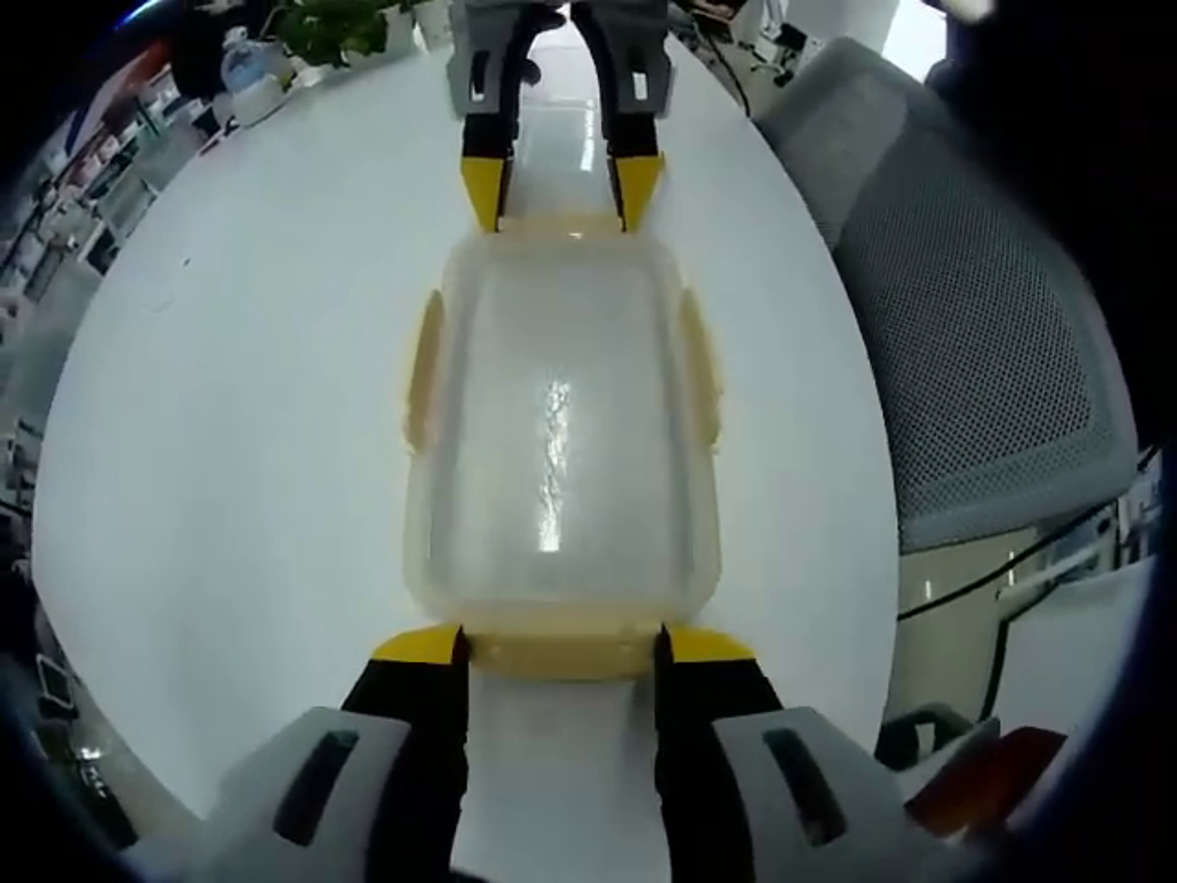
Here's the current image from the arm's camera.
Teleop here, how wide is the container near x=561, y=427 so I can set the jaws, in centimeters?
11.3 cm
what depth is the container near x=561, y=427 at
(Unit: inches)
Around 5.5 in.
